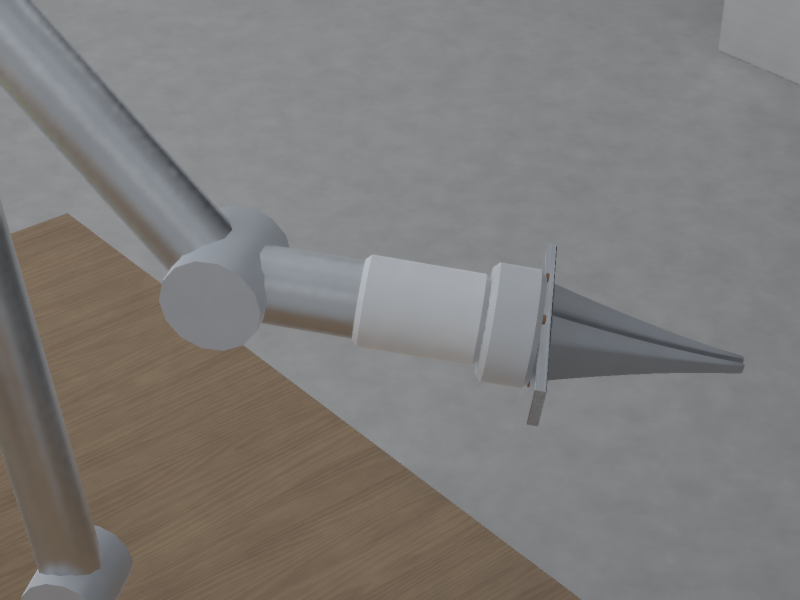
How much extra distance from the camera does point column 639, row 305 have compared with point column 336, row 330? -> Around 1.920 m, I think.
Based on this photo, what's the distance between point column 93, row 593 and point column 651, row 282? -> It's about 1.920 m.
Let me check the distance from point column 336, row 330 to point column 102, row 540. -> Close to 0.295 m.
